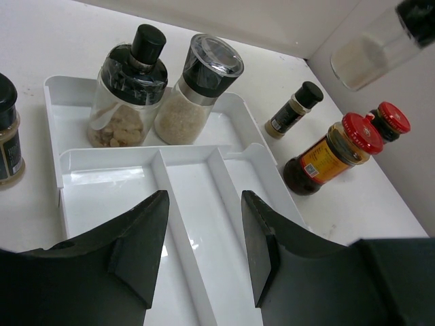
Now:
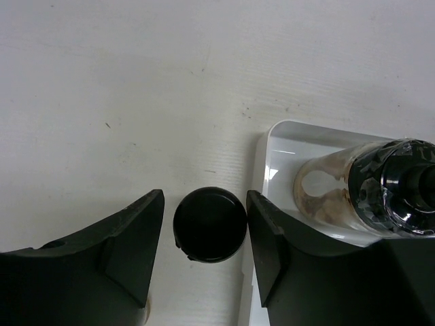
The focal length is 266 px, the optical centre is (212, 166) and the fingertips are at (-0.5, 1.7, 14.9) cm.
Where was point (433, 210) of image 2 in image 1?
[146, 64]
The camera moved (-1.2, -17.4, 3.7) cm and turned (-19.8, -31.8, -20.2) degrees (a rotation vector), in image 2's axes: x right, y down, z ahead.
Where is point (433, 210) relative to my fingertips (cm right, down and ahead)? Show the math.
Same point in image 1: (146, 64)
Lens distortion: small
Without the rotation = (146, 64) rotated by (19.8, 31.8, 20.2) degrees = (373, -69)
Shift in y = -69 − 210 = -279 px
Pixels from centre = -69 − 166 = -235 px
Depth = (focal length × move down − pixels from centre × move ahead) ÷ shift = (266 × (-17.4) − (-235) × 3.7) ÷ (-279) = (-4628.4 − (-869.5)) ÷ (-279) = -3758.9 ÷ (-279) = 13.5 cm
Right of the camera ≈ 11.4 cm
Down from the camera ≈ 2.2 cm
From the fingertips = (right, down, depth) − fingertips = (11.4, 2.2, 13.5) − (-0.5, 1.7, 14.9) = (11.9, 0.5, -1.4) cm
Between the fingers? no
